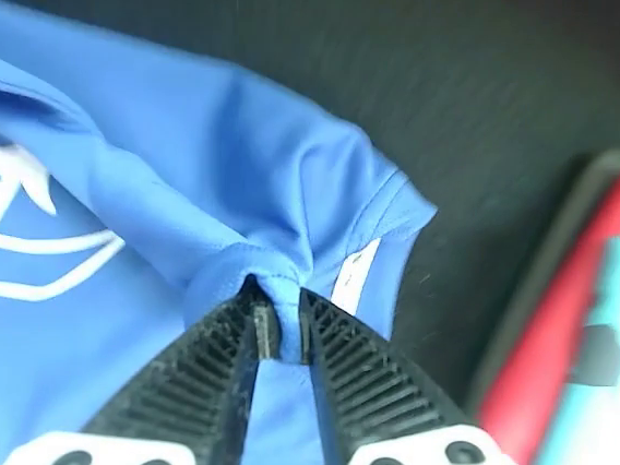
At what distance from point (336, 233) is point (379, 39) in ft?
0.293

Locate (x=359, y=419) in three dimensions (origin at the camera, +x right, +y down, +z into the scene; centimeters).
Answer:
(0.9, 3.3, 8.7)

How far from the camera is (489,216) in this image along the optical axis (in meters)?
0.226

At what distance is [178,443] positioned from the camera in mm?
81

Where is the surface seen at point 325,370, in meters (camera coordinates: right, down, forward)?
(0.003, 0.028, 0.100)

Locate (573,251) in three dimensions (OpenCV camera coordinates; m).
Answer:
(0.108, 0.008, 0.201)

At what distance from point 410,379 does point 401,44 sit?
0.545ft

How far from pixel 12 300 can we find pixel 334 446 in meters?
0.158

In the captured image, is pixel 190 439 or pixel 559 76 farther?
pixel 559 76

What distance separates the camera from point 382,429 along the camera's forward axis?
0.277 ft

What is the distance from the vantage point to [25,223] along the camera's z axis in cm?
18.6

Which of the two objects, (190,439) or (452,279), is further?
(452,279)

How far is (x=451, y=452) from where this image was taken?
77mm

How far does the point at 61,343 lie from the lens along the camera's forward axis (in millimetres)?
194

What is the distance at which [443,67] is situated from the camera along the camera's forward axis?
219 mm

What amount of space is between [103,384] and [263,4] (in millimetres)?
171

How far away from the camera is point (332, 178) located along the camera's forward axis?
199mm

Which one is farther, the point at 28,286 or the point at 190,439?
the point at 28,286

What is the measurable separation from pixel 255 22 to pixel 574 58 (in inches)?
5.71

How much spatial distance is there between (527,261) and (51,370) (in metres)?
0.209

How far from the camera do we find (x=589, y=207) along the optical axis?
0.700 feet
